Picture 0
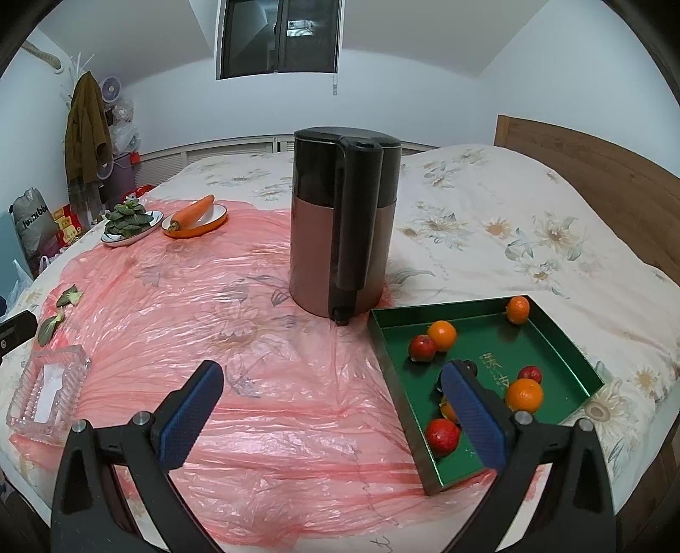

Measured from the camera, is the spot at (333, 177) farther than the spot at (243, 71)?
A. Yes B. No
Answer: B
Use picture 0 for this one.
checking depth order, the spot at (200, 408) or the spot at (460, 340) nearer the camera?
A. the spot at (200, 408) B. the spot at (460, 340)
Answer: A
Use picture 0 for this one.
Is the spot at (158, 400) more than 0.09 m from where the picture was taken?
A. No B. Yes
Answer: B
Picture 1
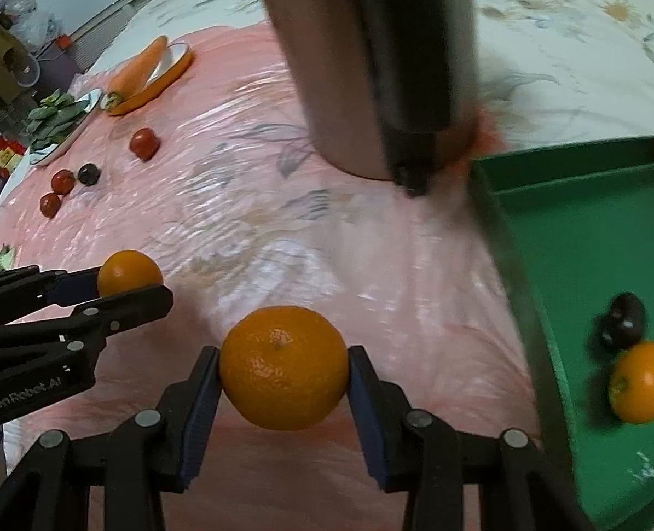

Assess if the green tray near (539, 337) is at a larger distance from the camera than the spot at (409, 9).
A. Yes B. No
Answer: A
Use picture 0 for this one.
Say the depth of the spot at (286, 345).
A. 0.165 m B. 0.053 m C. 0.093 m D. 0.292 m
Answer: D
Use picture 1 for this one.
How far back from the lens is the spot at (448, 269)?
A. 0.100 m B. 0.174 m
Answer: B
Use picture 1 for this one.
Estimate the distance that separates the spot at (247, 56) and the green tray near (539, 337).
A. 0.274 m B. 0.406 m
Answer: B
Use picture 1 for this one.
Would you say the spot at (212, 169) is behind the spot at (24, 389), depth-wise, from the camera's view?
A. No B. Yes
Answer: B
